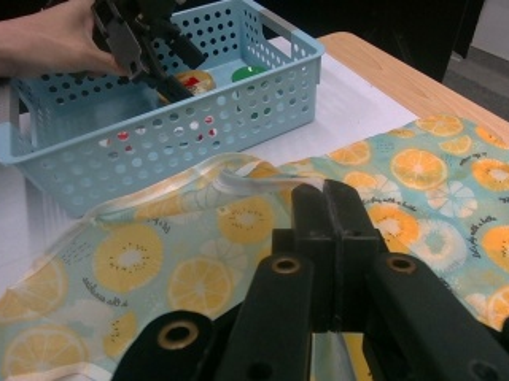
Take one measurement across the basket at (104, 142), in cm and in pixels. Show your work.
Actual size ~ 28.8 cm
Edges: (5, 165), (312, 39)
Size in pixels = sqrt((312 - 5)**2 + (165 - 39)**2) = 332 px
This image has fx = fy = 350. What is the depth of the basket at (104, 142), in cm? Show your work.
Depth = focal length * actual size / size in pixels = 350 * 28.8 / 332 = 30.4 cm
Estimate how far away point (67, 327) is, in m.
0.231
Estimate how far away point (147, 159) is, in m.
0.312
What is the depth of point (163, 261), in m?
0.262
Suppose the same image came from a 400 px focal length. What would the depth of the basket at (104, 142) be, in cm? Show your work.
Depth = focal length * actual size / size in pixels = 400 * 28.8 / 332 = 34.7 cm
